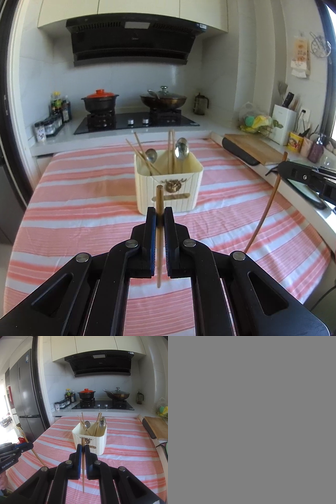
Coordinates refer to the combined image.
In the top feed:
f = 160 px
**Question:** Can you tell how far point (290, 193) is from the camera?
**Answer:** ~17.5 inches

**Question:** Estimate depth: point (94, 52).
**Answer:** ~32.1 inches

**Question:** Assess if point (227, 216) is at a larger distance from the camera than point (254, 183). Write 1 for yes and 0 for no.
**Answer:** 0

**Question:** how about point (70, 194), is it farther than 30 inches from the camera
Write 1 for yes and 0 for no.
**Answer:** 0

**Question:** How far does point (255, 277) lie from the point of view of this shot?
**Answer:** ~1.9 inches

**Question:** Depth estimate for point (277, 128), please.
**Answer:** ~33.3 inches

